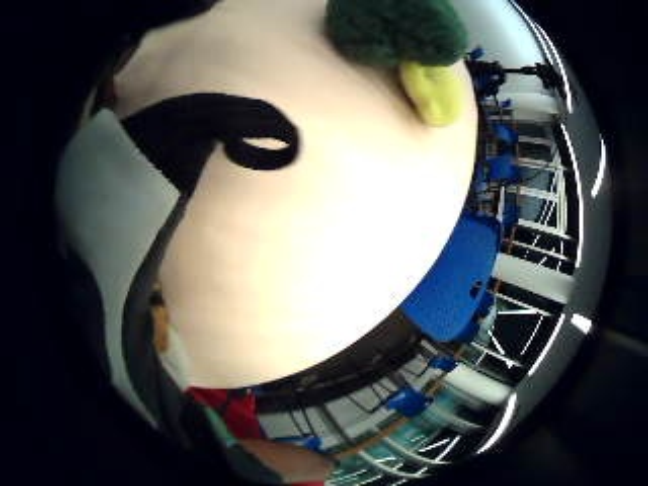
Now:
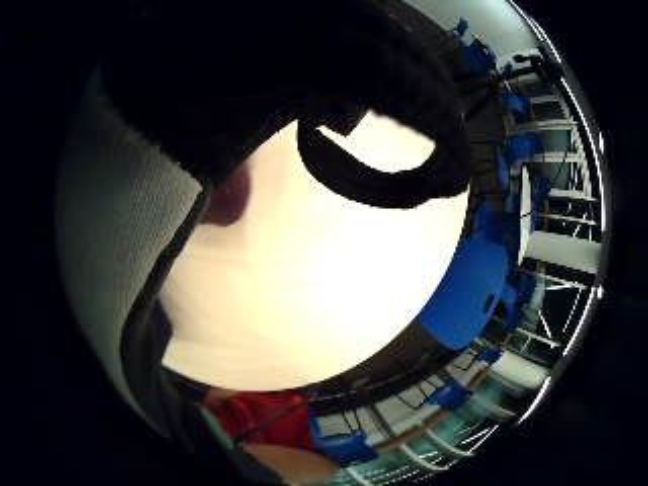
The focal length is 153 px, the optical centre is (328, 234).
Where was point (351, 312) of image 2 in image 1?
[381, 177]
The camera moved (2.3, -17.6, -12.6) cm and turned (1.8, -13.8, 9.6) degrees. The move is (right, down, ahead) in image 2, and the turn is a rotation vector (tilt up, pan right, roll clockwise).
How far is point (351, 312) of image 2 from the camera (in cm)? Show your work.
In image 1: (381, 177)
Lens distortion: too large to triangulate
Depth by eye ≈ 22.7 cm
